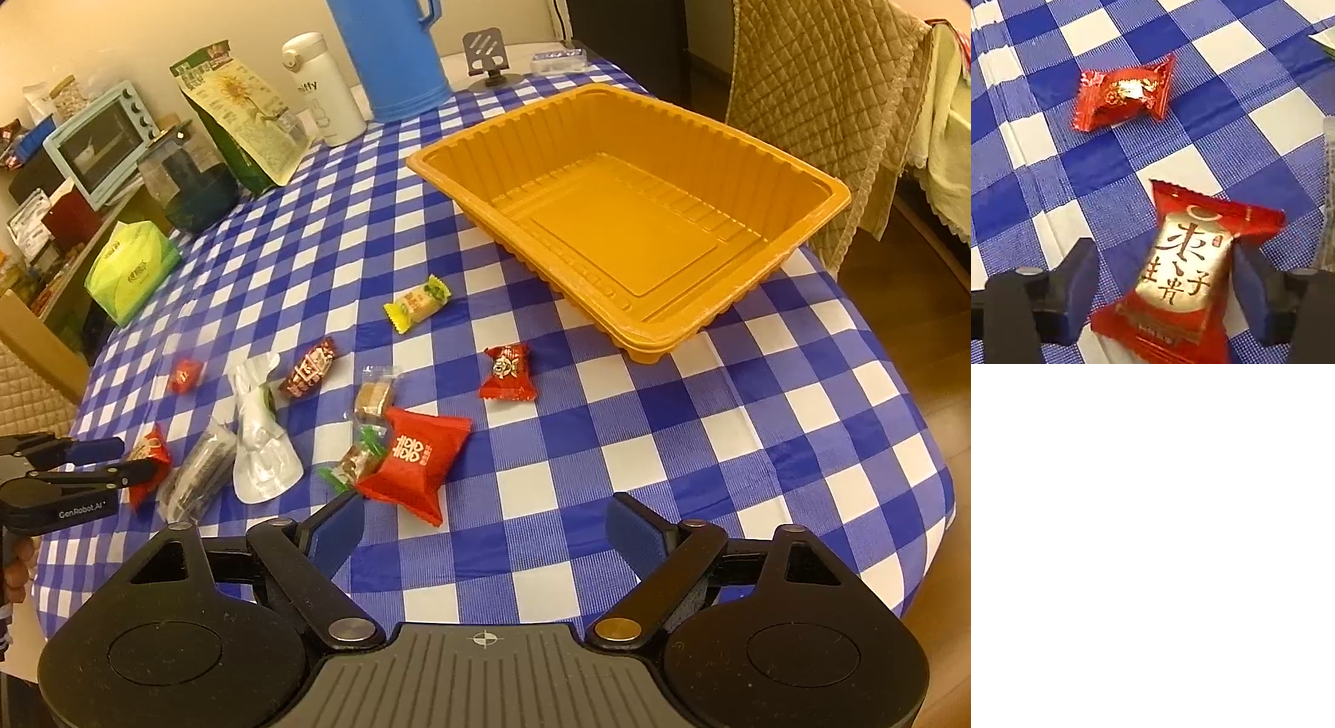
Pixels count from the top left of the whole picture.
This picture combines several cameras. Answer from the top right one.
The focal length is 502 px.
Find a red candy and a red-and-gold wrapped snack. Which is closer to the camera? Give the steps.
Red candy: pixel (1125, 91), depth ≈ 22.3 cm
Red-and-gold wrapped snack: pixel (1187, 286), depth ≈ 15.6 cm
Compare the depths: 15.6 < 22.3
Answer: red-and-gold wrapped snack
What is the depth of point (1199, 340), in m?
0.153
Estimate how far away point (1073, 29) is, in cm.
27.9
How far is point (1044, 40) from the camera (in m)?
0.278
